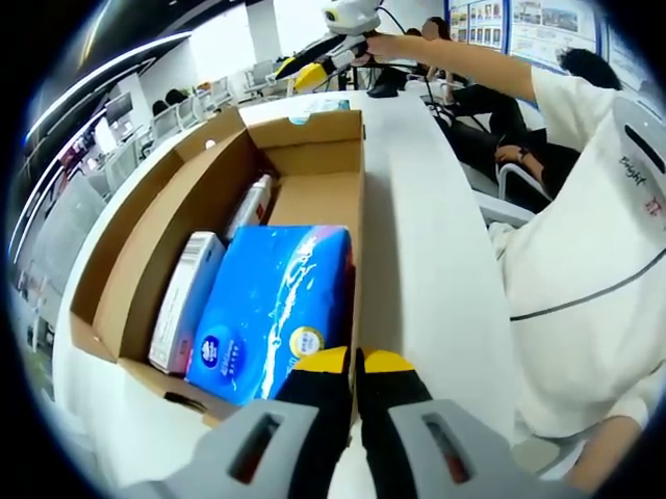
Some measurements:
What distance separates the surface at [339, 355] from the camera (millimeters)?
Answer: Around 98 mm.
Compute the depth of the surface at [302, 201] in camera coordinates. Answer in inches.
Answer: 10.1 in, roughly.
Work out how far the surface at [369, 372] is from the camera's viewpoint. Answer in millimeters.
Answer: I'd say 79 mm.
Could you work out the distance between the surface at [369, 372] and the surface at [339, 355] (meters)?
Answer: 0.023 m
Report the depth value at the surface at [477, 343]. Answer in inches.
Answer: About 5.9 in from the camera.
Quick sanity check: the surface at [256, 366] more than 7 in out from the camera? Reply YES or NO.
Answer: NO
